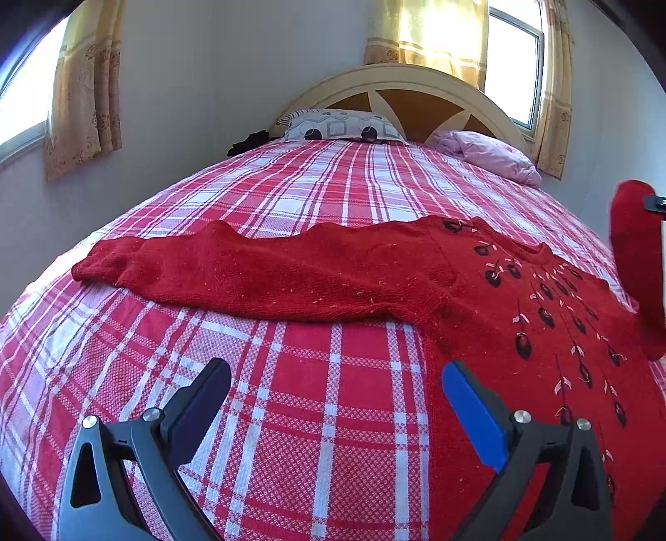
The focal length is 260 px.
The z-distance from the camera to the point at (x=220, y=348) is 6.3 inches.
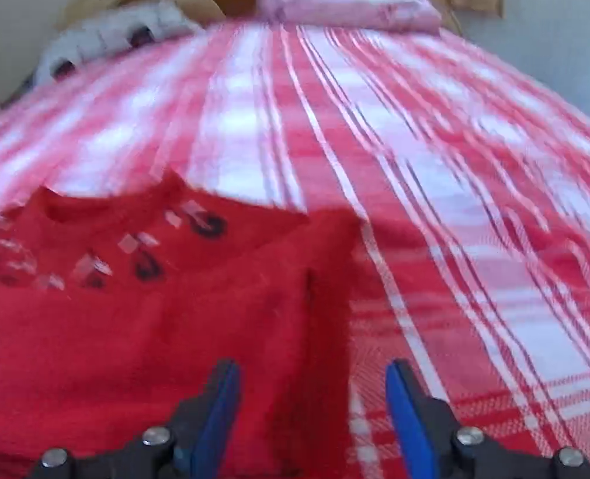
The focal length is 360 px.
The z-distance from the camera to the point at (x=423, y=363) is 6.3 inches.
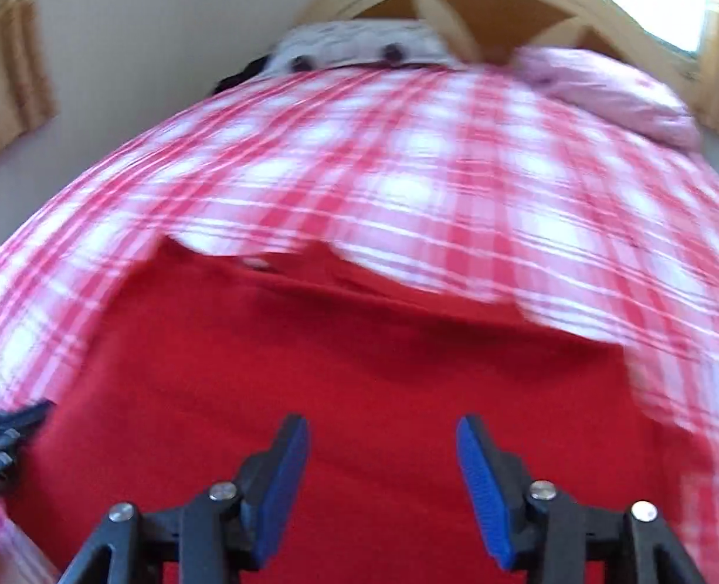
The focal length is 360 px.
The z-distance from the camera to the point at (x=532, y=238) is 12.3 inches.
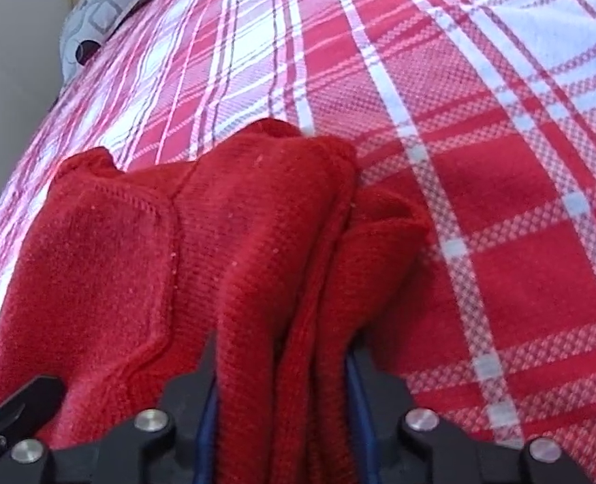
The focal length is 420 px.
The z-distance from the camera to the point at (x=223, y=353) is 3.7 inches.
